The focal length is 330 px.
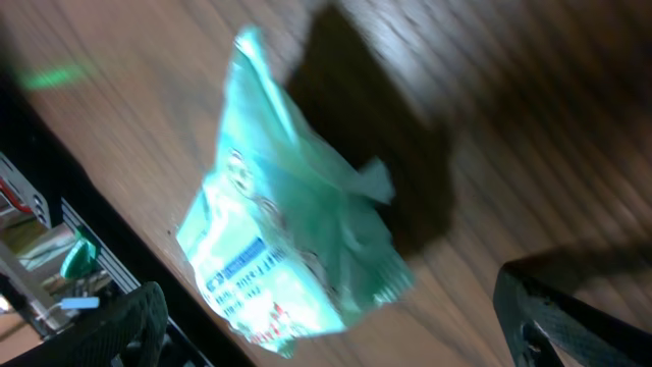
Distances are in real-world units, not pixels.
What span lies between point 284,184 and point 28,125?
11.08 inches

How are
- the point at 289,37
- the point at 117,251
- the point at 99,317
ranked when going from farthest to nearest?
1. the point at 117,251
2. the point at 289,37
3. the point at 99,317

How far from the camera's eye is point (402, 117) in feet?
0.280

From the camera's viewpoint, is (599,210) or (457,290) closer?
(599,210)

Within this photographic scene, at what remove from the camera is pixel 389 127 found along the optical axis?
0.089m

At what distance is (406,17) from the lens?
0.073 m

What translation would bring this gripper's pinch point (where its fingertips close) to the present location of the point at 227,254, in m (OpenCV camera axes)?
(-0.028, -0.013, 0.005)

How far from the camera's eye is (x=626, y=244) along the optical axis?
0.071 m

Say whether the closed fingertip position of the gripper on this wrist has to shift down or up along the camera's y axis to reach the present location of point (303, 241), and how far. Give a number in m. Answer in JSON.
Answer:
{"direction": "up", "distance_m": 0.020}

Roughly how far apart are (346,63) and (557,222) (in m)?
0.064

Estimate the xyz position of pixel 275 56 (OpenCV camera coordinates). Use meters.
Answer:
(-0.014, -0.037, 0.098)

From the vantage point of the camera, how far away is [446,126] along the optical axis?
0.264 feet

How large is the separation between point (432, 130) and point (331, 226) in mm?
36

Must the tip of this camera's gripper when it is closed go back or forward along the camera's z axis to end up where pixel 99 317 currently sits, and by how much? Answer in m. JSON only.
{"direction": "back", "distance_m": 0.024}

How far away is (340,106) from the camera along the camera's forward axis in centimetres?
9.4

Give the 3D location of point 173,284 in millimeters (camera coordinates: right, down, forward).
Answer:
(-114, 78, 251)

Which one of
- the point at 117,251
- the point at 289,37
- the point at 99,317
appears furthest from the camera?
the point at 117,251

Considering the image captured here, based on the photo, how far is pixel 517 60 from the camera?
0.066m

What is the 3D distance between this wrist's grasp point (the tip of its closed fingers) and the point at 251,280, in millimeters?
22

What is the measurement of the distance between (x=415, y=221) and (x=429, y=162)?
0.021 meters

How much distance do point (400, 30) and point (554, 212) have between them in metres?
0.055

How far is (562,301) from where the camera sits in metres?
0.073

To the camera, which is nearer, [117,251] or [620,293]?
[620,293]

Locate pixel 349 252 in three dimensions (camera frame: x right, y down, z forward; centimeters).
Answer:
(0.7, 1.9, 9.0)

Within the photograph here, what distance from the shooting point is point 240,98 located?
84 mm
